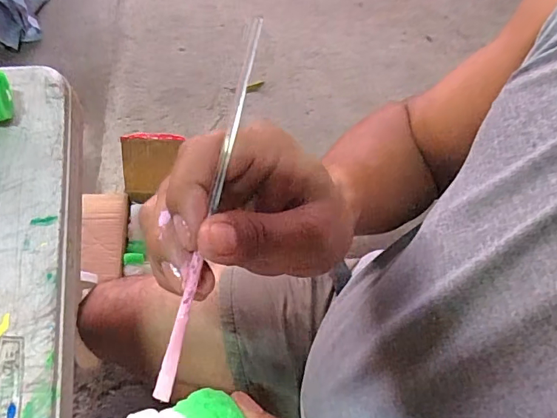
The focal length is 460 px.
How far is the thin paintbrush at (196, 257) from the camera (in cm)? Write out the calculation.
Opposite edges: (261, 25), (160, 402)
Actual size parallel to the image plane ≈ 17.8 cm
Size in the image = √((261 − 160)² + (402 − 25)²) = 390 px
Depth = focal length × actual size ÷ size in the image = 460 × 17.8 ÷ 390 = 21.0 cm
